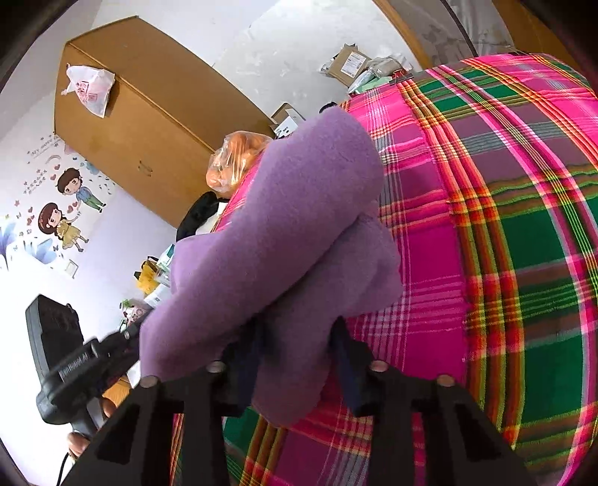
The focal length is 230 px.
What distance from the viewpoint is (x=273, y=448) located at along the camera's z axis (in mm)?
116

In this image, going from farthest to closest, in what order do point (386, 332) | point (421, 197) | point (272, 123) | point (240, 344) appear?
point (272, 123)
point (421, 197)
point (386, 332)
point (240, 344)

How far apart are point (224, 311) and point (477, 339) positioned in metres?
0.119

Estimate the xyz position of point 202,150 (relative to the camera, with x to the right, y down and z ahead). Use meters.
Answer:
(-0.424, -0.507, 0.883)

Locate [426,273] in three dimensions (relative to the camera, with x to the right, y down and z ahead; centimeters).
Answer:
(7.5, 0.6, 11.7)

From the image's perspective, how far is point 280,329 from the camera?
110mm

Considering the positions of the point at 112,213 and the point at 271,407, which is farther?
the point at 112,213

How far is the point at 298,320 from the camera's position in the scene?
109 mm

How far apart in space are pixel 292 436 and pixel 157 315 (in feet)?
0.353

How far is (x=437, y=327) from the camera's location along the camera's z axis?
9.8 centimetres

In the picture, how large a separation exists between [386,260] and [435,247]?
0.123 feet

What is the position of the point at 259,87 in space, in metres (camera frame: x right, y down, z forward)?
(-0.223, -1.041, 1.059)

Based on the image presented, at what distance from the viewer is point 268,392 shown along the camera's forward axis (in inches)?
4.30

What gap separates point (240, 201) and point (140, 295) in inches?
49.93

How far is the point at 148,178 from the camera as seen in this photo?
3.521ft

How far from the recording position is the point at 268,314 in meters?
0.111

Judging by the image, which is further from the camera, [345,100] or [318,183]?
[345,100]

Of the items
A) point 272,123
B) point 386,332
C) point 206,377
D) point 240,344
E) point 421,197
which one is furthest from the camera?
point 272,123

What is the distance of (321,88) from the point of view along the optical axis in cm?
100.8

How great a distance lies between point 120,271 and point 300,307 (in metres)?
1.552

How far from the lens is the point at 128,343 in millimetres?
156

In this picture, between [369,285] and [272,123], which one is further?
[272,123]

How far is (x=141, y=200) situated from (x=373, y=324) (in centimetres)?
166.5
